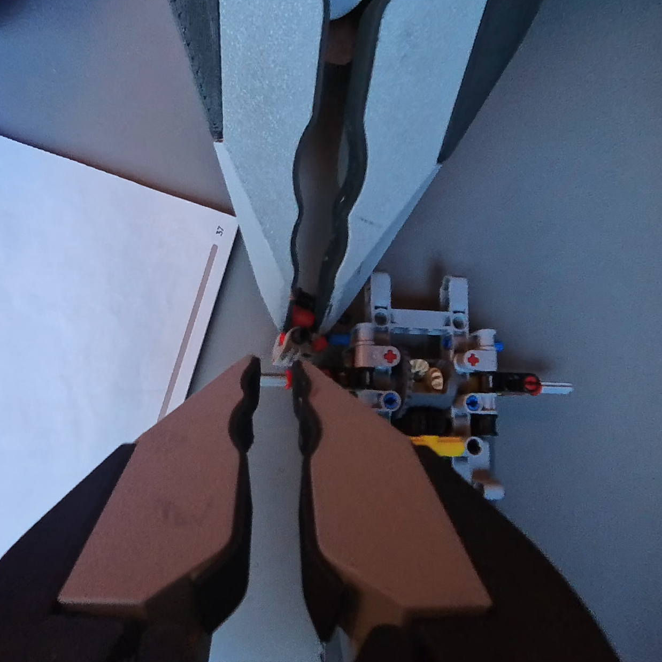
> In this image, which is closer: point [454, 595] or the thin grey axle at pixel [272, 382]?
Point [454, 595]
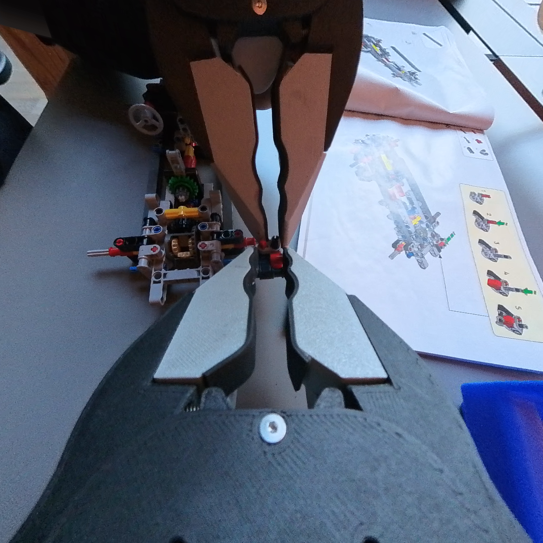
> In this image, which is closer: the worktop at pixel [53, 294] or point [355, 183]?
The worktop at pixel [53, 294]
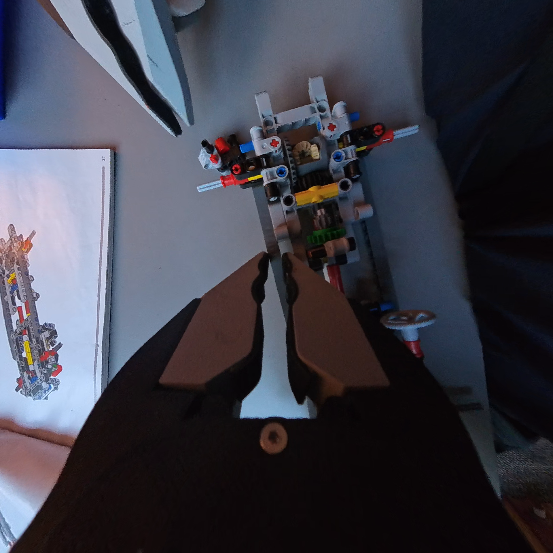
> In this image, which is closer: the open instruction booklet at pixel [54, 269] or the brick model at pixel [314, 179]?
The brick model
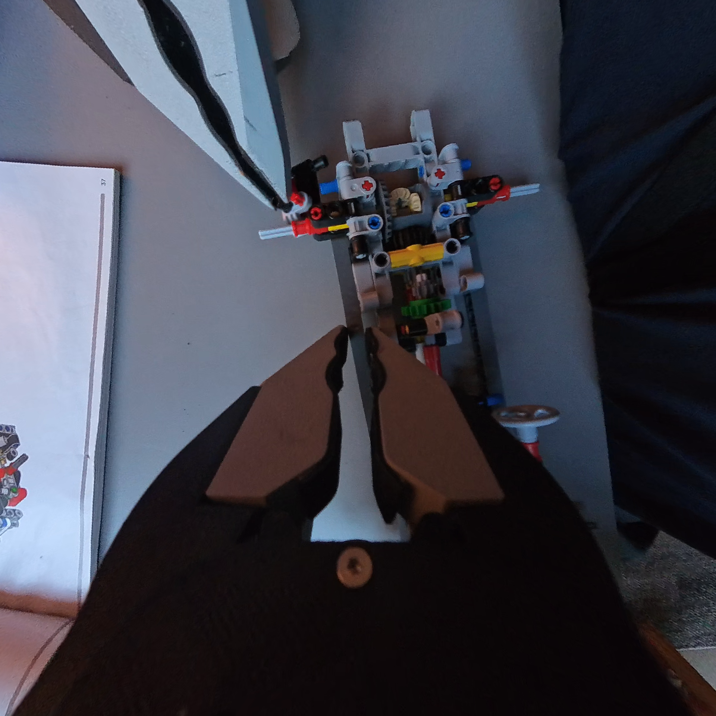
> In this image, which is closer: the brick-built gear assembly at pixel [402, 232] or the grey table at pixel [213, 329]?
The brick-built gear assembly
